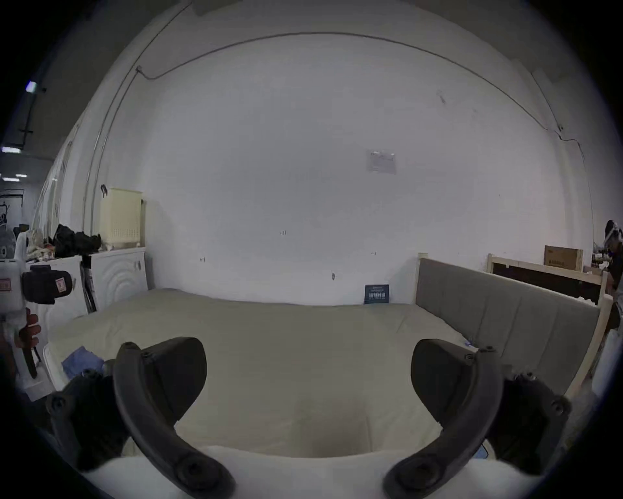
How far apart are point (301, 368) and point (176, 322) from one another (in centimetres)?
69.3

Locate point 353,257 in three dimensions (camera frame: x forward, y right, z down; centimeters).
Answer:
(120.8, 27.7, 5.1)

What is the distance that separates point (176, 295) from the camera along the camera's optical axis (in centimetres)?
111.3

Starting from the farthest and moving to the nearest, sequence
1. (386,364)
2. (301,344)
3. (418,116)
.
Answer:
(418,116), (301,344), (386,364)

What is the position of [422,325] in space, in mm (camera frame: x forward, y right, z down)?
(759, 549, 373)

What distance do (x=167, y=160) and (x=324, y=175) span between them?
1.431 metres

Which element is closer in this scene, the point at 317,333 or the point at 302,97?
the point at 317,333

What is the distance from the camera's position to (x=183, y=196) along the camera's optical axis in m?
1.229

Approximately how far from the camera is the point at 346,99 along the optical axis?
111.6cm

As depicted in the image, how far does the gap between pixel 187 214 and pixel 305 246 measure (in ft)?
3.224

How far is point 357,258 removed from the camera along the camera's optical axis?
120.7cm

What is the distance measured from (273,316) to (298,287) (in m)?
0.309

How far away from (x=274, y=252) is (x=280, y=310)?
389 mm

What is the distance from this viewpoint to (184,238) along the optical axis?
1252 millimetres

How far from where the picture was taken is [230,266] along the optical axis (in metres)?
1.245

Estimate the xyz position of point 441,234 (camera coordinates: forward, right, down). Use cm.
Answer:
(116.4, 97.2, -11.8)

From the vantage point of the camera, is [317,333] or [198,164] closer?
[317,333]

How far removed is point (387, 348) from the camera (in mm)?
633

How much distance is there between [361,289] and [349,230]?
0.407 m

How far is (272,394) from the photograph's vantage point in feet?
1.357

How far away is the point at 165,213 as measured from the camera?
1248 millimetres

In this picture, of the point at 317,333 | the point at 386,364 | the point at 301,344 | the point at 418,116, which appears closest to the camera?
the point at 386,364

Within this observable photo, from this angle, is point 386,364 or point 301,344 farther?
point 301,344
